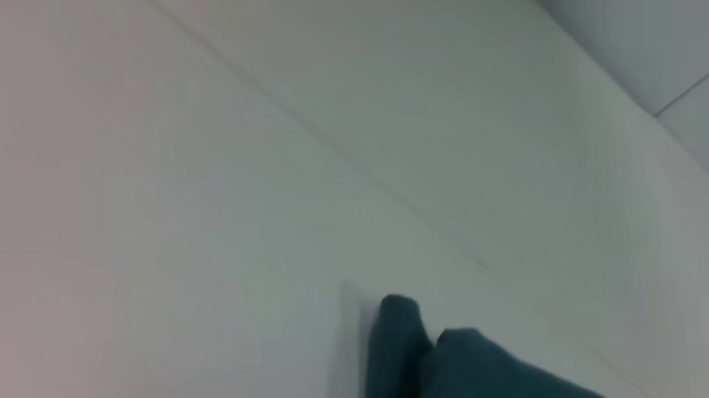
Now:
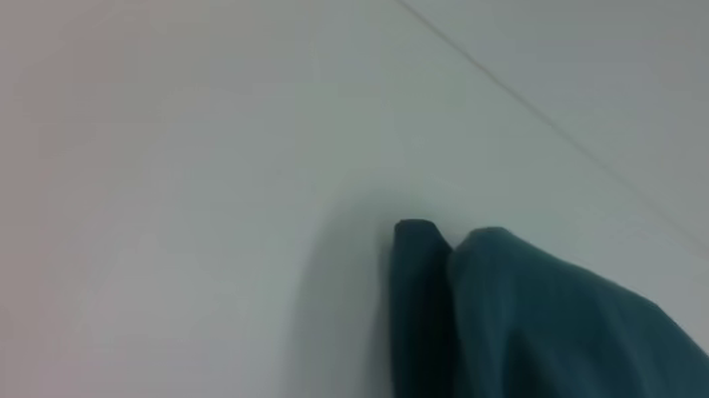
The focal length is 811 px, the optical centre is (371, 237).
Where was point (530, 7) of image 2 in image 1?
[272, 3]
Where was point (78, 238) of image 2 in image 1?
out of view
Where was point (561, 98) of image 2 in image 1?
[303, 90]
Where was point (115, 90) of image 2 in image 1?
out of view
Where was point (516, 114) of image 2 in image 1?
[244, 93]
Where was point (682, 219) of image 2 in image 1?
[439, 222]
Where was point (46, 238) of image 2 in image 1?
out of view
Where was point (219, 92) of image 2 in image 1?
out of view
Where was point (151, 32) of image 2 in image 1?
out of view
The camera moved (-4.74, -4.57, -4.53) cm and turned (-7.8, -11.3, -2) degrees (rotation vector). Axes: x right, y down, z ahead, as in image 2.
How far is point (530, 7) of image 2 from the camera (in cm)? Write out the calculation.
Match in image 1: (272, 3)
Lens distortion: small
With the camera's turn undone = (272, 3) rotated by (7.8, 11.3, 2) degrees = (442, -122)
Parallax in y = -122 - 7 = -129 px
Pixels from centre = -122 - 237 = -359 px
Depth = (focal length * move down - pixels from centre * move ahead) / parallax = (811 * (-4.57) - (-359) * (-4.53)) / (-129) = (-3706.27 - 1626.27) / (-129) = -5332.54 / (-129) = 41.3 cm
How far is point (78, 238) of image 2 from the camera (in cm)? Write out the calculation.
Match in image 1: out of view, so can't triangulate
Depth ~ 19.8 cm
